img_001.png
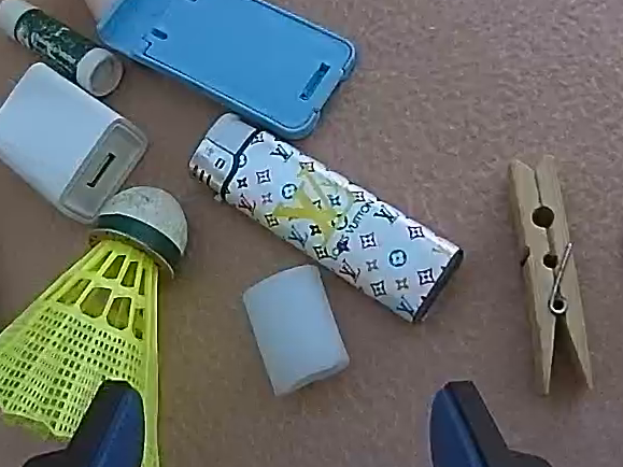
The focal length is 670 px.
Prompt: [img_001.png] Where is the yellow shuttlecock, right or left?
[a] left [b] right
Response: a

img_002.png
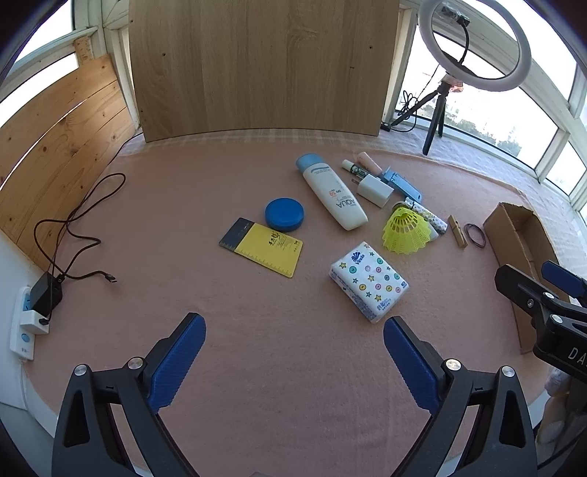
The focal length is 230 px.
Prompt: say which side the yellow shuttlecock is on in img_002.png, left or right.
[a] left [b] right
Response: b

